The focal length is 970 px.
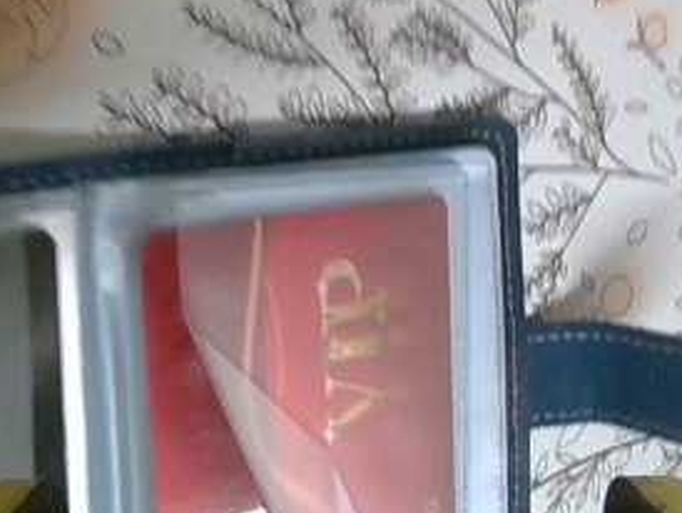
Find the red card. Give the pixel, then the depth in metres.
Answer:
(294, 392), 0.154 metres

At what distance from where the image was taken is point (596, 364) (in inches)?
7.57

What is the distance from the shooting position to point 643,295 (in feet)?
0.686

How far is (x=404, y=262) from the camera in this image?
161 millimetres

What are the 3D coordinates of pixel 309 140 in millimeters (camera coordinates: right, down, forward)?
(-5, -19, 159)

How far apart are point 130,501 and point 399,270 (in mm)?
55

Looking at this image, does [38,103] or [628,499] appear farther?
[38,103]

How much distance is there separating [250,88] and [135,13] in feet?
0.072

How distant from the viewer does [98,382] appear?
13.7 centimetres

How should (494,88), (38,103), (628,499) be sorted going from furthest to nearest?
(494,88), (38,103), (628,499)

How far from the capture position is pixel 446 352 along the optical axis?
169 mm

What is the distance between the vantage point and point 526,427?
0.191m

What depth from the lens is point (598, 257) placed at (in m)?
0.200

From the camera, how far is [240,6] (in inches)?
5.89

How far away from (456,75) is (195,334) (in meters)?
0.068

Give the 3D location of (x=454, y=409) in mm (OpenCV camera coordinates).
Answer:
(20, 26, 172)

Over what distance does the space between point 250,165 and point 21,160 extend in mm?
34

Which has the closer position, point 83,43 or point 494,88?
point 83,43
